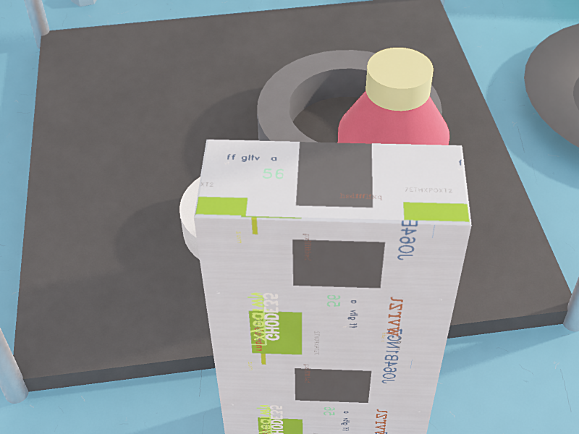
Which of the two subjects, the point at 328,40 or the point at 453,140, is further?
the point at 328,40

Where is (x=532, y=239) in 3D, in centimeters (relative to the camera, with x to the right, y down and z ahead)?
(14.0, 1.3, 49.8)

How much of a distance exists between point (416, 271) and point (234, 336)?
79 millimetres

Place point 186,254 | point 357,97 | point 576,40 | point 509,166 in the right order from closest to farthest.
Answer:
point 186,254, point 509,166, point 357,97, point 576,40

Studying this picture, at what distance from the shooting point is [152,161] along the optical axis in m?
0.545

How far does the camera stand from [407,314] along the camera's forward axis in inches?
12.47

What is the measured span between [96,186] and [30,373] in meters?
0.133

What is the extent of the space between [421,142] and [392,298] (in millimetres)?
117

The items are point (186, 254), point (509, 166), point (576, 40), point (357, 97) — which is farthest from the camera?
point (576, 40)

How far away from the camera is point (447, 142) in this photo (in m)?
0.419

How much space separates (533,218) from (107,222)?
0.251 metres

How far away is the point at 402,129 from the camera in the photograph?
400 mm

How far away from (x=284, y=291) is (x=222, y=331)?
0.036 m

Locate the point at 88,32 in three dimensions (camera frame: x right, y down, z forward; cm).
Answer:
(-14.8, -13.6, 63.6)

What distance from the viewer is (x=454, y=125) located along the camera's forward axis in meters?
0.563

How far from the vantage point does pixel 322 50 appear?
2.028ft

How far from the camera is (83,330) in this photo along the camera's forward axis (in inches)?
18.08

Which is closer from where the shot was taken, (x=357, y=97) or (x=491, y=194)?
(x=491, y=194)

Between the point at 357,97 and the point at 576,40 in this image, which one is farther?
the point at 576,40

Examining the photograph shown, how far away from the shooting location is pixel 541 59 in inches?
23.86

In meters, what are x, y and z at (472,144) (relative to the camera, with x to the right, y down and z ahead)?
(0.117, -0.046, 0.551)

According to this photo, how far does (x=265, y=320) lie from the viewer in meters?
0.324

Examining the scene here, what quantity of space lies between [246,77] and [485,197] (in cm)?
18.8
